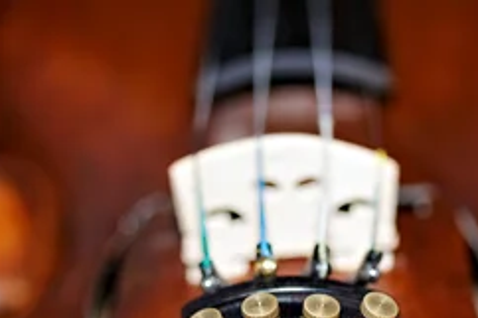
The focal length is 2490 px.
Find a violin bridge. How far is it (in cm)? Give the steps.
Location: (285, 202)
Opposite edges: (174, 204), (398, 200)
Apparent size = sqrt((398 - 174)^2 + (204 - 200)^2) = 224 px
Physical size ≈ 4.5 cm
Depth = focal length * physical size / apparent size = 2490 * 4.5 / 224 = 50.0 cm
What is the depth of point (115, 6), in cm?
61.7
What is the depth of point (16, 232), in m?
0.58
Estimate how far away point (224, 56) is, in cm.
58.2
